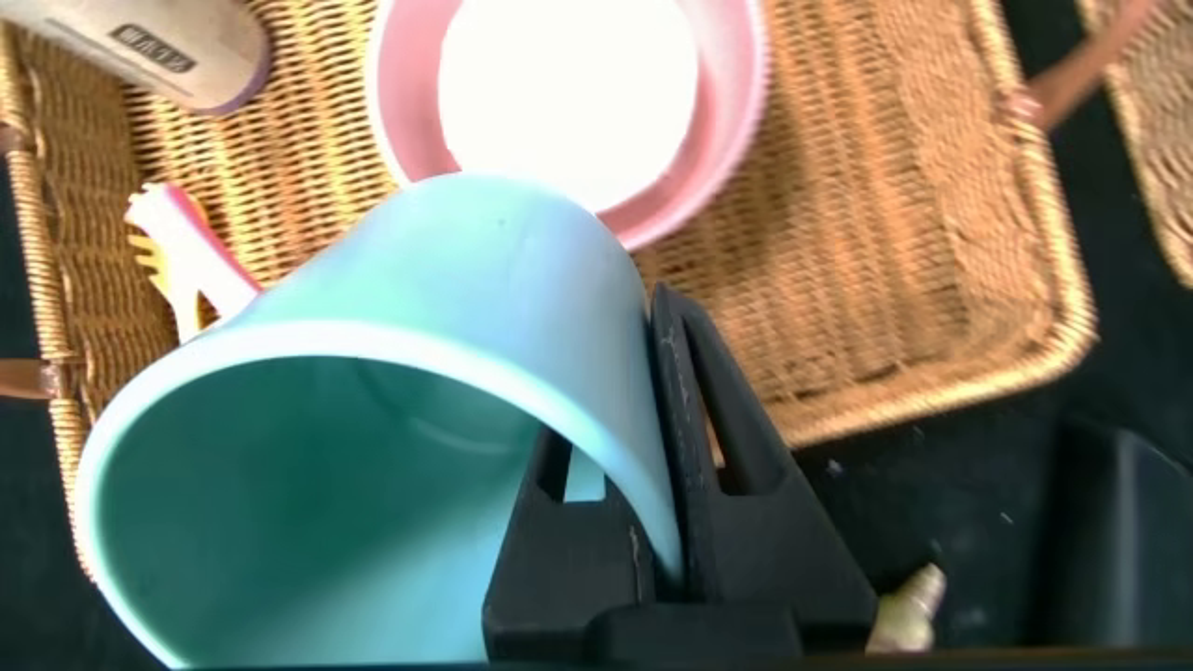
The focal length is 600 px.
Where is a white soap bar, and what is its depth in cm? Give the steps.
Location: (569, 73)
Endpoints: (438, 106), (694, 106)
Span in the image = 694 − 438 = 256 px
Physical span ≈ 10.5 cm
Depth = focal length × physical span / span in the image = 600 × 10.5 / 256 = 24.6 cm
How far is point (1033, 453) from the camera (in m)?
0.276
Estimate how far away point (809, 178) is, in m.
0.288
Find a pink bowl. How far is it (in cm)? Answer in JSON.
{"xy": [647, 217], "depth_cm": 23.5}
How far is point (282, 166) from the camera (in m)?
0.311
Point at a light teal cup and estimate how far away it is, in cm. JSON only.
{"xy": [396, 347], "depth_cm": 6.5}
